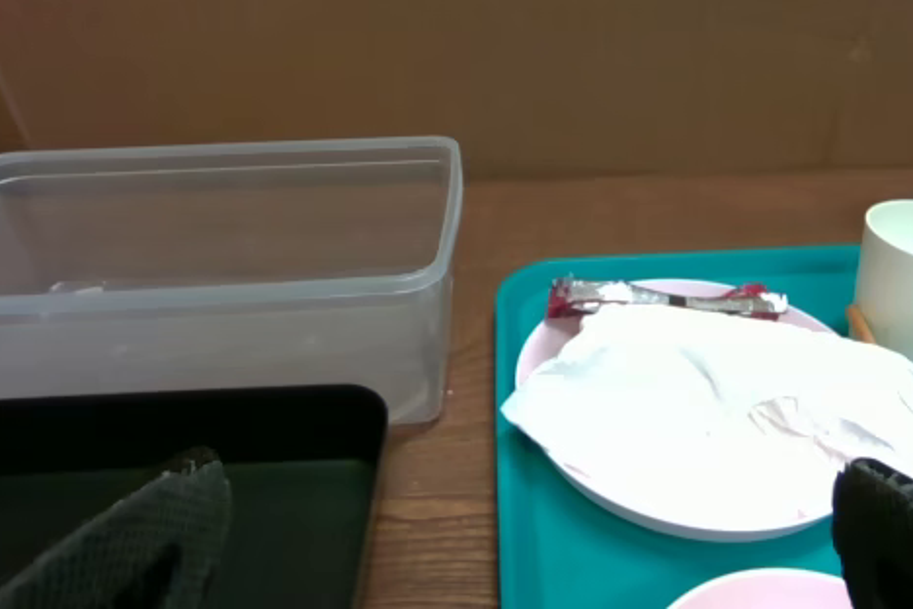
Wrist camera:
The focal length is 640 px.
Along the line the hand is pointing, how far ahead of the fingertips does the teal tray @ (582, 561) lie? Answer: 4 in
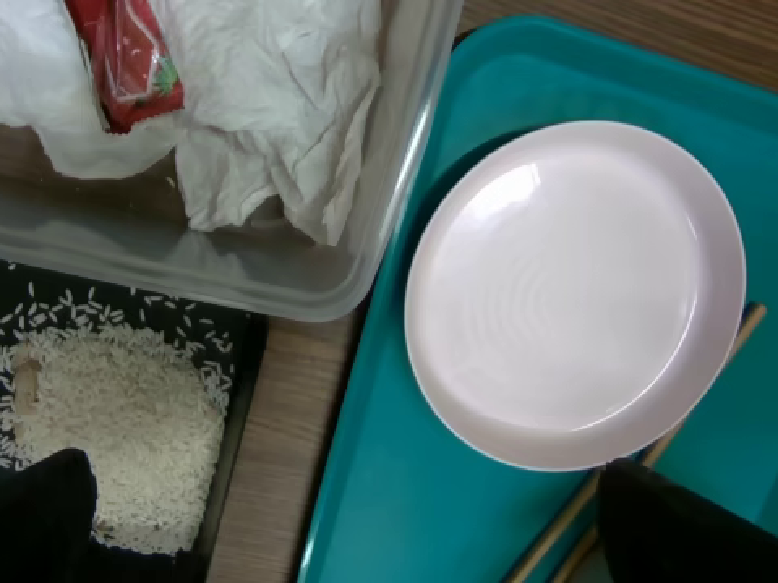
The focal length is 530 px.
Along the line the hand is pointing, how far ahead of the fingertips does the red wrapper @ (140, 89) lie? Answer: 6 in
